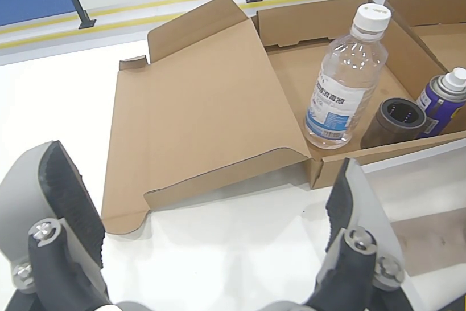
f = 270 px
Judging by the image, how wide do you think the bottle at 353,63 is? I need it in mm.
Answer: 60 mm.
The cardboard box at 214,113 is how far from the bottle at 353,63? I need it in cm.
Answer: 18.2 cm.
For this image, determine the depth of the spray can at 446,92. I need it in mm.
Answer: 288 mm.
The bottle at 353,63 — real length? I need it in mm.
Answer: 181 mm.
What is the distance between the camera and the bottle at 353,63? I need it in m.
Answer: 0.274 m.
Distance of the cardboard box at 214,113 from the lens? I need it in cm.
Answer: 38.6 cm.
